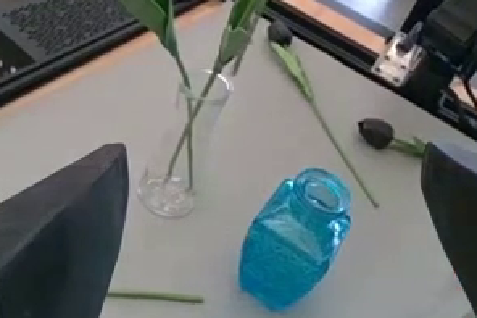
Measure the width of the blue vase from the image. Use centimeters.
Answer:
Approx. 6.4 cm
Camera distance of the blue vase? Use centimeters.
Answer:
Approx. 39.2 cm
